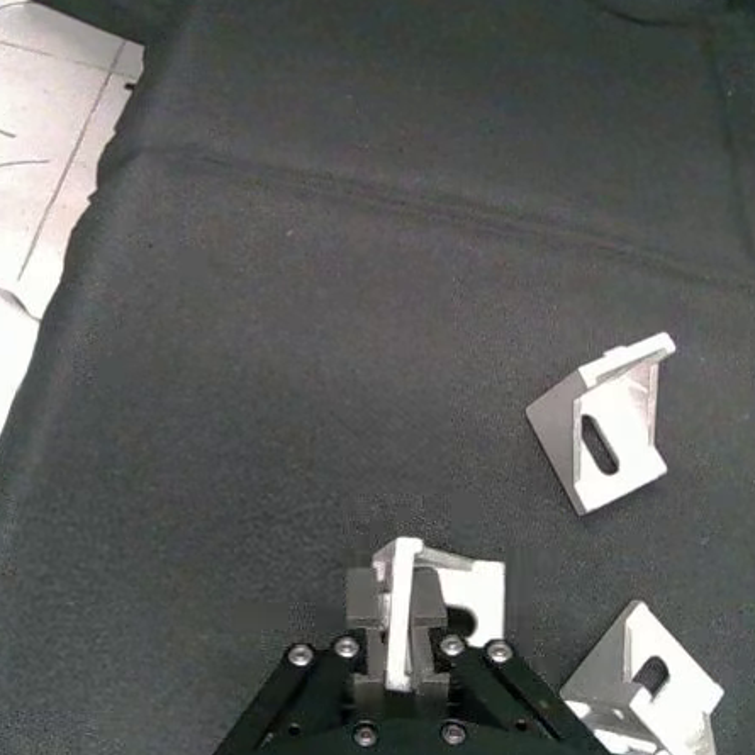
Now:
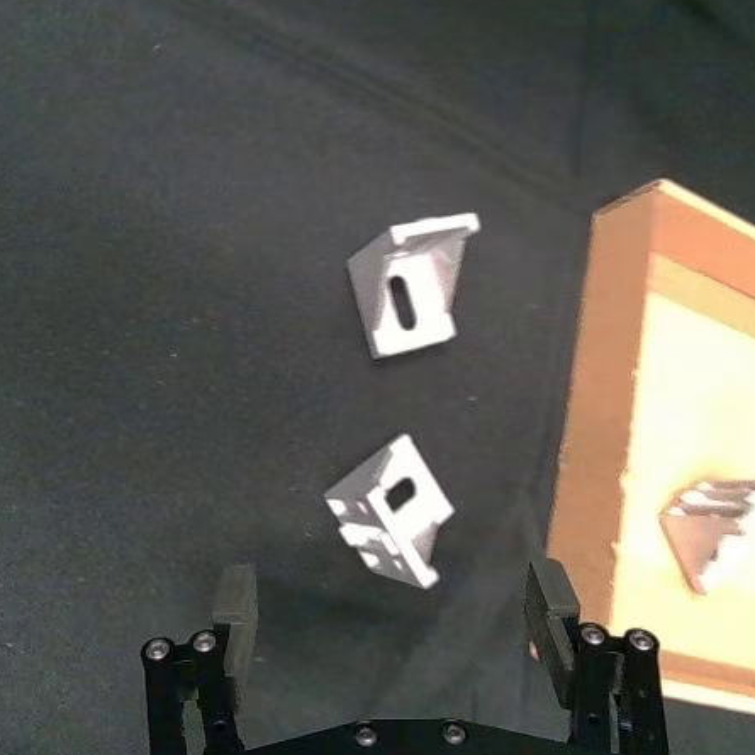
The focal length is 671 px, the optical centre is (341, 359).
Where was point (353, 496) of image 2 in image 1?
[603, 699]
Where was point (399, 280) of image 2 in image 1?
[588, 419]
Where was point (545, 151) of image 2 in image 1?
[710, 242]
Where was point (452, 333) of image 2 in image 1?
[663, 468]
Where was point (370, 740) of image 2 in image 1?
on the gripper
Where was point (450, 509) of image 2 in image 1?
[717, 690]
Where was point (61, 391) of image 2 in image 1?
[249, 614]
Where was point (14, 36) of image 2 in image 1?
[156, 256]
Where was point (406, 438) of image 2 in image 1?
[641, 607]
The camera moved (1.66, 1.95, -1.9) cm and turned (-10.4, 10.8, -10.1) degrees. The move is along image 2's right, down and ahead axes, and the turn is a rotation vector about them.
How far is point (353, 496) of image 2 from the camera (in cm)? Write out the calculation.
Same point in image 1: (603, 699)
Lens distortion: small
Corrected for the turn = (603, 699) rotated by (10.4, -10.8, 10.1) degrees = (407, 571)
Parallax in y = 571 − 496 = 75 px
Pixels from centre = 571 − 359 = 212 px
Depth = (focal length × move down − pixels from centre × move ahead) ÷ parallax = (671 × 1.95 − 212 × (-1.9)) ÷ 75 = (1308.45 − (-402.8)) ÷ 75 = 1711.25 ÷ 75 = 22.8 cm
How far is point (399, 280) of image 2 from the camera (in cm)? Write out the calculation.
Same point in image 1: (588, 419)
Lens distortion: small
Corrected for the turn = (588, 419) rotated by (10.4, -10.8, 10.1) degrees = (449, 327)
Parallax in x = 449 − 399 = 50 px
Pixels from centre = 449 − 341 = 108 px
Depth = (focal length × move right − pixels from centre × move ahead) ÷ parallax = (671 × 1.66 − 108 × (-1.9)) ÷ 50 = (1113.86 − (-205.2)) ÷ 50 = 1319.06 ÷ 50 = 26.4 cm
